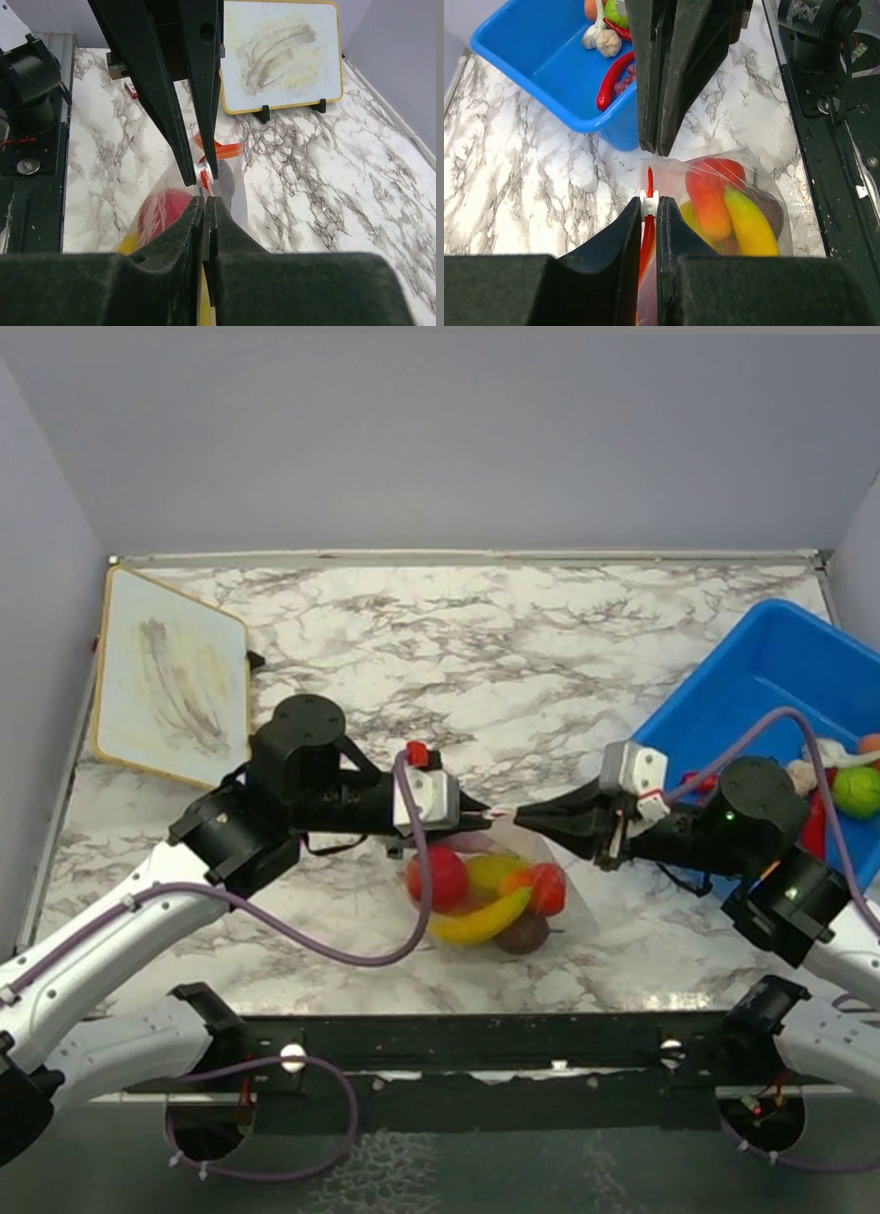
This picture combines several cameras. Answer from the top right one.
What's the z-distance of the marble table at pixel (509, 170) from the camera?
535 mm
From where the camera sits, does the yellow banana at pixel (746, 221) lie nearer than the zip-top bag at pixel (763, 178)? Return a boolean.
True
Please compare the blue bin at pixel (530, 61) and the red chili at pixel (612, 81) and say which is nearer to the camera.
The red chili
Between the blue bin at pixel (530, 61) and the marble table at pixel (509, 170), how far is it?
242 mm
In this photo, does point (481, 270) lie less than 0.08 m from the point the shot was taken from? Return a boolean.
True
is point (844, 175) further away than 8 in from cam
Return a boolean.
True
